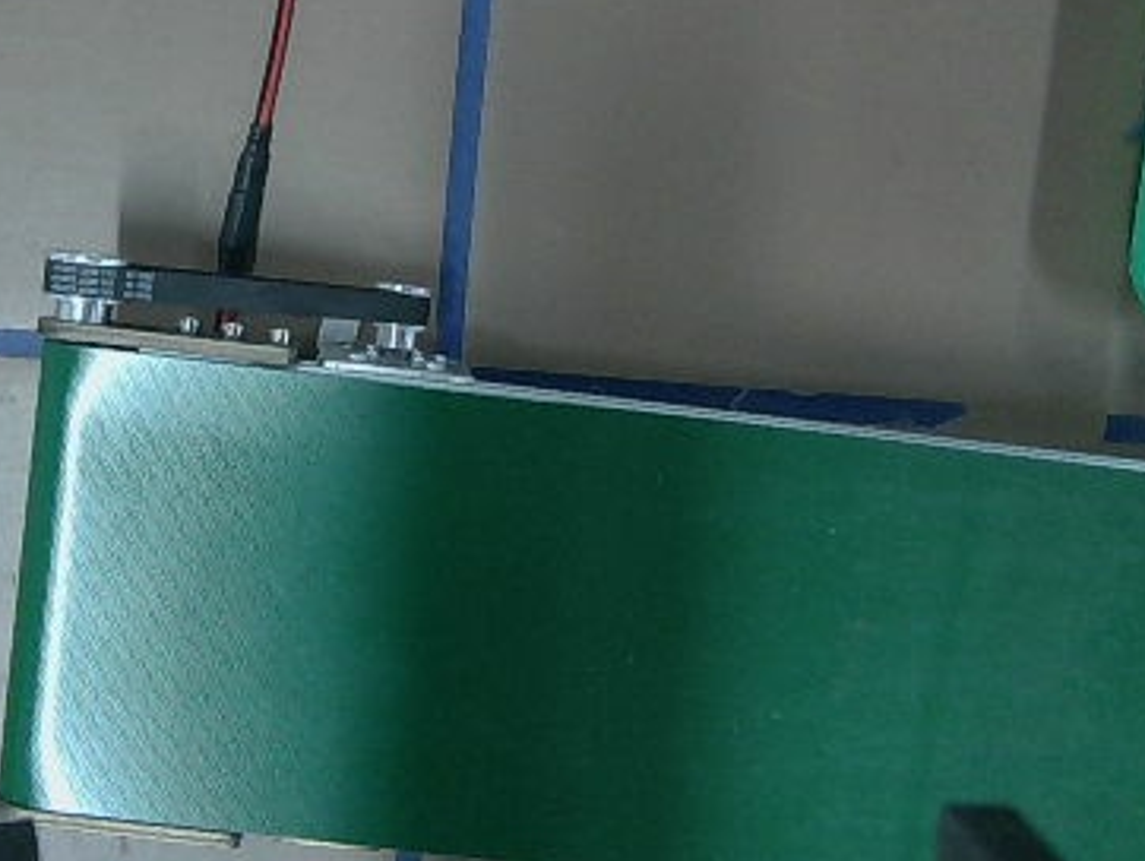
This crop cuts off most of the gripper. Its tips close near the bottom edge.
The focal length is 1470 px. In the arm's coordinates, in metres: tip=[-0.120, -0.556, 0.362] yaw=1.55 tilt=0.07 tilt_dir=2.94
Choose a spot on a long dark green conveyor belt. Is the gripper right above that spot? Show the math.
Long dark green conveyor belt: pixel (526, 628)
Going straight down, the gripper lands at: (399, 465)
Error right in the picture: about 0.039 m
Error up in the picture: about -0.052 m
Picture right, in the arm's axes = (cos(yaw), sin(yaw)) = (cos(1.55), sin(1.55)) = (0.021, 1.000)
Picture up, in the arm's axes = (-sin(yaw), cos(yaw)) = (-1.000, 0.021)
Move = error right * picture right + error up * picture up = 0.039 * (0.021, 1.000) + (-0.052) * (-1.000, 0.021) = (0.053, 0.038) m
New position = tip + move = (-0.120, -0.556) + (0.053, 0.038) = (-0.067, -0.518) m
Length of the move = sqrt(0.053^2 + 0.038^2) = 0.065 m
Lined up (within 0.02 m)? 0.065 >= 0.02, so no
